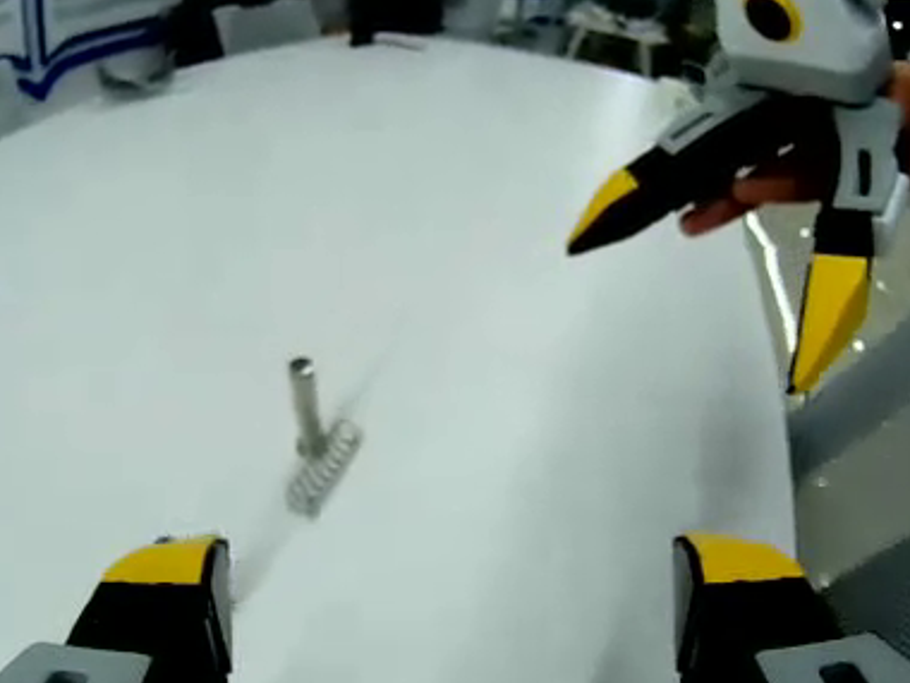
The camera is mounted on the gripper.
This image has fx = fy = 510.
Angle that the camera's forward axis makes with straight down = 49 deg
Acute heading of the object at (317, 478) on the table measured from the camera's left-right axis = 71 deg
